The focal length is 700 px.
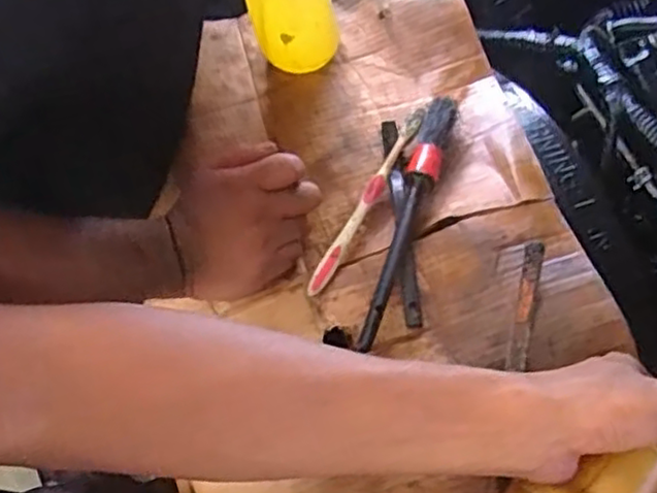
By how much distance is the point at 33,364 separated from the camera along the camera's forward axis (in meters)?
0.309

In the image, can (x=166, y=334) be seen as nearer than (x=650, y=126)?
Yes

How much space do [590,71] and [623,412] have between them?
34.5 cm

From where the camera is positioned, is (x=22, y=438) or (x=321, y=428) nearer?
(x=22, y=438)

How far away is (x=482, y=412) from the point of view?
358 mm

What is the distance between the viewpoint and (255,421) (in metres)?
0.344

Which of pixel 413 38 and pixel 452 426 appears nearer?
pixel 452 426

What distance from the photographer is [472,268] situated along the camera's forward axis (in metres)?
0.498

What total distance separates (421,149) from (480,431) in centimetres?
24.9

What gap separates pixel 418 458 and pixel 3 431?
196 mm

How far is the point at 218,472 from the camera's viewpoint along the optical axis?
1.163 ft

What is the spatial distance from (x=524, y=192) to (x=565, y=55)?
190 millimetres

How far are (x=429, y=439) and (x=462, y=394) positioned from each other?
0.095 ft

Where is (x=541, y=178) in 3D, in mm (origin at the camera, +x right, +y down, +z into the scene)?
(164, -52, 533)

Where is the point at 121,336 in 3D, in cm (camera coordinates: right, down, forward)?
(-9.8, 4.3, 33.0)

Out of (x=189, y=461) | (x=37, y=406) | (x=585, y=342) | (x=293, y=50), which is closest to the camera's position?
(x=37, y=406)

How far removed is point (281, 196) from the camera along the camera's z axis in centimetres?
51.4

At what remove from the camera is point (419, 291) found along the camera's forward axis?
0.501m

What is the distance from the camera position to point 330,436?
0.352 metres

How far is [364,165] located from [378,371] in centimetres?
24.8

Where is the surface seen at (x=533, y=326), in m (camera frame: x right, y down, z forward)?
(0.139, 0.054, 0.469)

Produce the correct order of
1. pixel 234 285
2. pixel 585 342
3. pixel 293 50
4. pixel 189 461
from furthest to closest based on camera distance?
1. pixel 293 50
2. pixel 234 285
3. pixel 585 342
4. pixel 189 461

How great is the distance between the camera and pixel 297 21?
1.832ft
